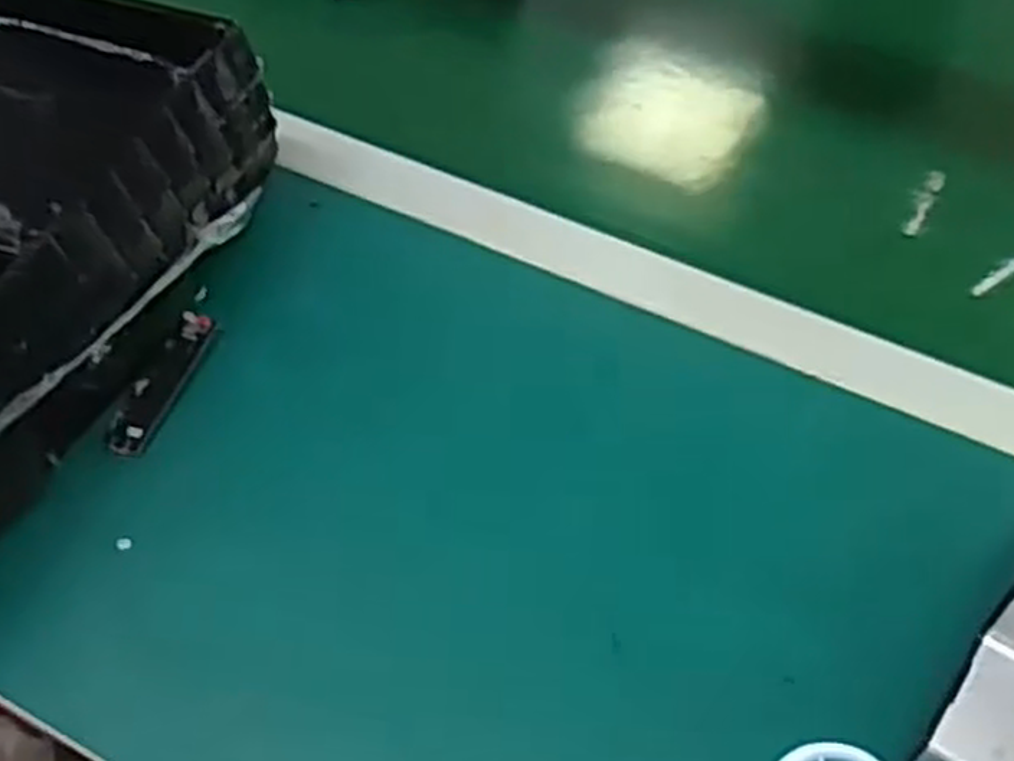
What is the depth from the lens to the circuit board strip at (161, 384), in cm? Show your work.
Edge pixels: (210, 315), (113, 453)
Physical size across the view ≈ 9.1 cm
Size in pixels = √((210 − 113)² + (453 − 315)²) = 169 px
Focal length ≈ 1070 px
Distance from the camera = focal length × physical size / size in pixels = 1070 × 9.1 / 169 = 57.6 cm
